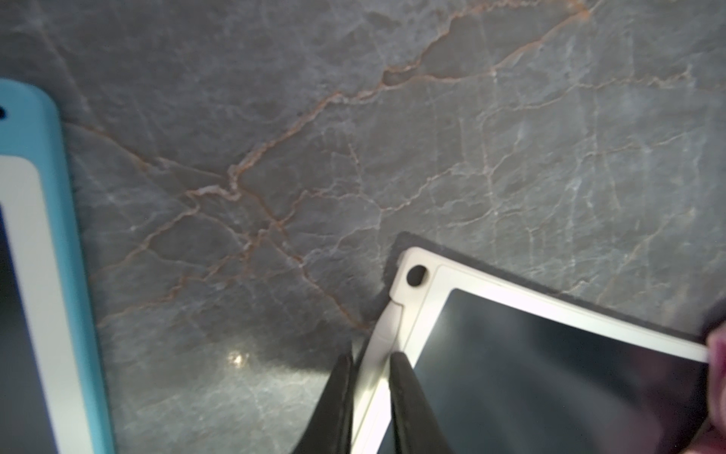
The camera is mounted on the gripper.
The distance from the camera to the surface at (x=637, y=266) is 114 mm.
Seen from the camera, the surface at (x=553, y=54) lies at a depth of 83 mm.
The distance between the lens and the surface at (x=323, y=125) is 76 mm.
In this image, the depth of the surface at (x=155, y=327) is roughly 80 mm.
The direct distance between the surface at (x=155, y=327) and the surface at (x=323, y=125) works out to 79 mm.
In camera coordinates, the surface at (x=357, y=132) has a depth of 78 mm.
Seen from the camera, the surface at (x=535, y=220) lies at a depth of 98 mm.
